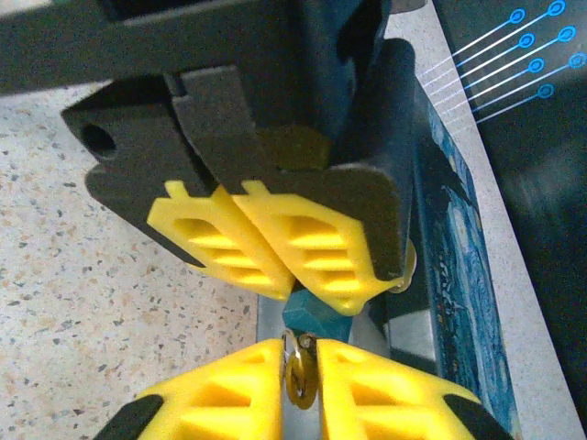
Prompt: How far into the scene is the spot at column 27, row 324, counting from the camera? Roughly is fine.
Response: approximately 12 centimeters

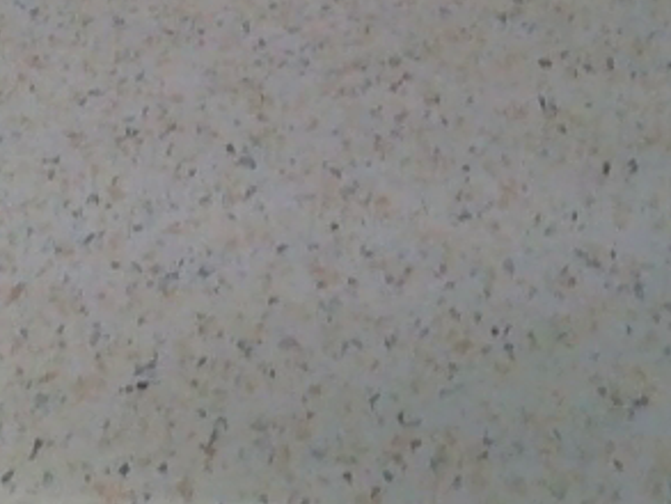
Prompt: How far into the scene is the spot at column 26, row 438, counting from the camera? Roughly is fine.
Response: approximately 20 centimeters

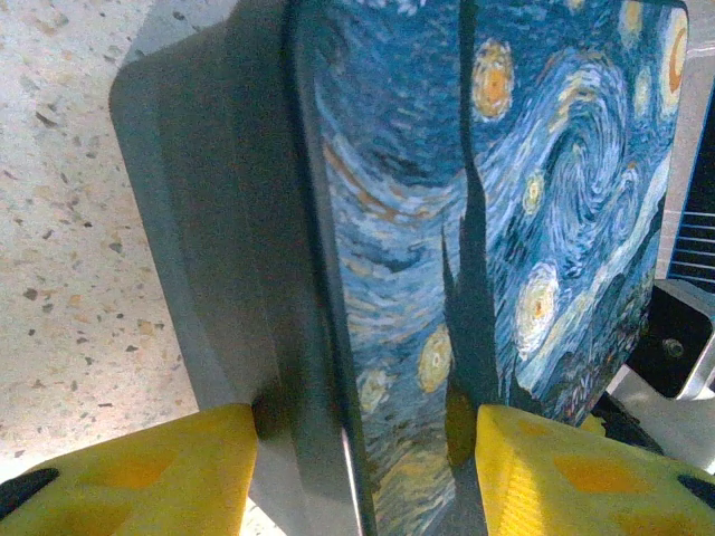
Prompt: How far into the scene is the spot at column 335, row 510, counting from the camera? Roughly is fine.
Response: approximately 8 centimeters

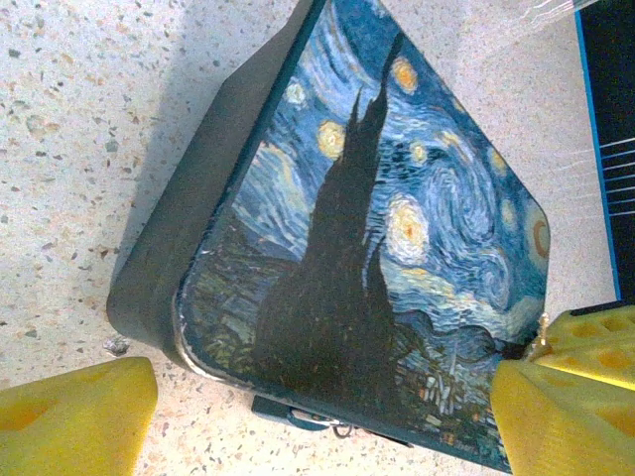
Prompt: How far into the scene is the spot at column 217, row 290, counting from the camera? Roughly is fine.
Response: approximately 8 centimeters

